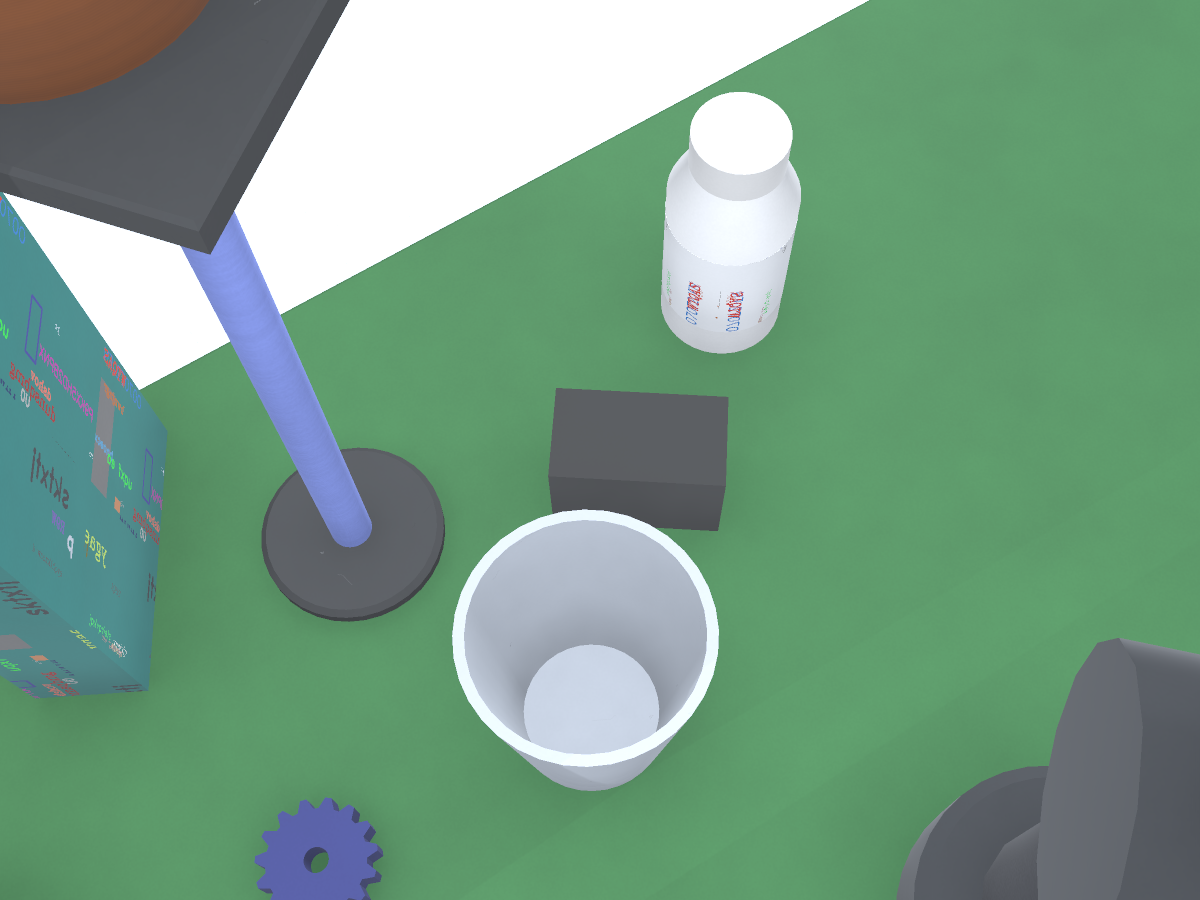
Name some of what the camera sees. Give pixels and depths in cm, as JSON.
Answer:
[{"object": "block", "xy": [640, 456], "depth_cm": 42.2}, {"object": "gear", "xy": [313, 841], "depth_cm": 40.1}]

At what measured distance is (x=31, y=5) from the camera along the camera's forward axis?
18.4cm

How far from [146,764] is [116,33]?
282 mm

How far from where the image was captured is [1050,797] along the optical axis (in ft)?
0.925

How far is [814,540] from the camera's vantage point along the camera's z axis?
1.475 feet

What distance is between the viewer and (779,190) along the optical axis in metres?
0.412

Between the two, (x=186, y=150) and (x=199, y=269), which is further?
(x=199, y=269)

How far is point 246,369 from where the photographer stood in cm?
33.7

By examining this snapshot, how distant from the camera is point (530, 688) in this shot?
0.426 m

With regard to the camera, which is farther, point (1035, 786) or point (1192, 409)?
point (1192, 409)

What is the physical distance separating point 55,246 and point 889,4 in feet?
3.325

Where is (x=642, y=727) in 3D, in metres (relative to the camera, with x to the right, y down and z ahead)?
(0.013, 0.085, 0.420)

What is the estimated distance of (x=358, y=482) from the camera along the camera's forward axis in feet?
1.483

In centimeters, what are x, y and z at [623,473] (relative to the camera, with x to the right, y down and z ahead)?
(0.7, 0.7, 42.0)

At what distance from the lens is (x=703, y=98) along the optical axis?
527 millimetres

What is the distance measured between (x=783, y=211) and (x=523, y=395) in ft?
0.371

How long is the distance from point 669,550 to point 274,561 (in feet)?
0.482

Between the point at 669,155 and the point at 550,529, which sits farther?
the point at 669,155
